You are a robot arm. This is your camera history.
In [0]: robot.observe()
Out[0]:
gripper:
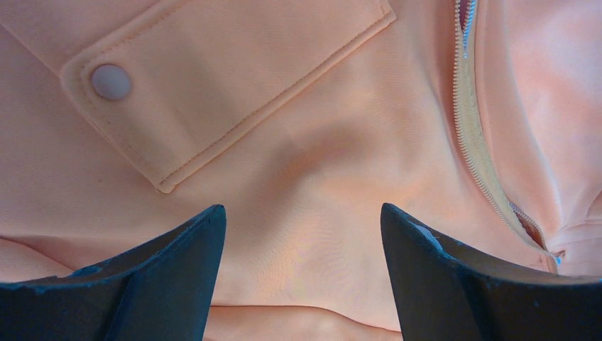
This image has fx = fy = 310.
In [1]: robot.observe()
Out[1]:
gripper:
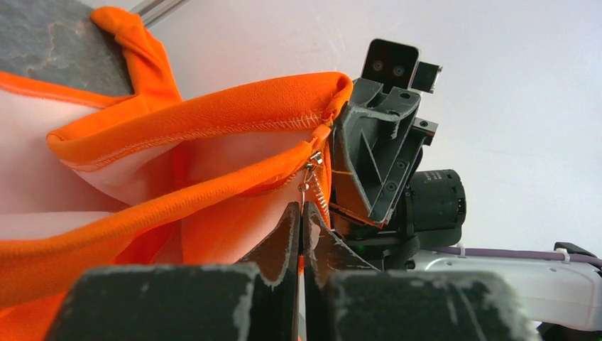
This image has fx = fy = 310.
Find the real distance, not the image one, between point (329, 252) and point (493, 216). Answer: 23.9 inches.
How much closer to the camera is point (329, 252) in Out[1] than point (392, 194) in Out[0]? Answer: 5.0 inches.
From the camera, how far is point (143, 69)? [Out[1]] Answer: 17.4 inches.
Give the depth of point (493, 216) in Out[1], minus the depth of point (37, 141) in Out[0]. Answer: 17.8 inches.
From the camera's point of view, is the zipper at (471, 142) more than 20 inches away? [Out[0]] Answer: No.
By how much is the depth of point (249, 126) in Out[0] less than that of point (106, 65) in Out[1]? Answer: 10.0 inches.
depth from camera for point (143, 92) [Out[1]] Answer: 17.2 inches.
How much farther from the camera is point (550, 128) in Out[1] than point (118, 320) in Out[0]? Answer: 19.1 inches.
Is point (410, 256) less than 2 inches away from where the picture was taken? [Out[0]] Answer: No.
